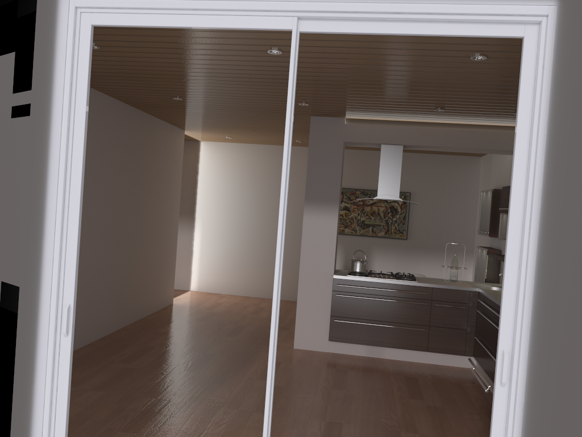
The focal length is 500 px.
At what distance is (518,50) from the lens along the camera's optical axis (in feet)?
10.2

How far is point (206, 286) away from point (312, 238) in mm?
3822

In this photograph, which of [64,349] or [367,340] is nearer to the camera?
[64,349]

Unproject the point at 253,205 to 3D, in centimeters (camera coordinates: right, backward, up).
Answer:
(-66, -893, 24)

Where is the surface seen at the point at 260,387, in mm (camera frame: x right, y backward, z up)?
(-279, -4533, -1521)

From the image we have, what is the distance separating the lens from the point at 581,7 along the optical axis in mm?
2182

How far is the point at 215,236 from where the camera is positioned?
9.03m

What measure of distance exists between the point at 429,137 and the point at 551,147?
3.50 meters

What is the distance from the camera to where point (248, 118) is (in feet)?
20.7

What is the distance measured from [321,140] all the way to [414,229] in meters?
3.42

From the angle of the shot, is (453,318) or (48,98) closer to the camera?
(48,98)

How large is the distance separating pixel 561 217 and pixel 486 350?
304 centimetres

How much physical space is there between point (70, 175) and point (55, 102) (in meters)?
0.37

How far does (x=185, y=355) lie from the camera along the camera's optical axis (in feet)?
17.4

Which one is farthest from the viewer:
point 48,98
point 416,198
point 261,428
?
point 416,198

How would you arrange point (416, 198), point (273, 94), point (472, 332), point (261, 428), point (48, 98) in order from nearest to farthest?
point (48, 98), point (261, 428), point (273, 94), point (472, 332), point (416, 198)

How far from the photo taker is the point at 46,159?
2550mm

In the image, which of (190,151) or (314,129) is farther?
(190,151)

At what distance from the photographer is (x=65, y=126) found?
2537 millimetres

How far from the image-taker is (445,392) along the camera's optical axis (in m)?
4.75

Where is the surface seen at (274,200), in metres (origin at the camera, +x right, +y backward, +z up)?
(-0.28, -8.86, 0.31)

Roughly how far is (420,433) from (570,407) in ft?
5.97

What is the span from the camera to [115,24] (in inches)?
99.2
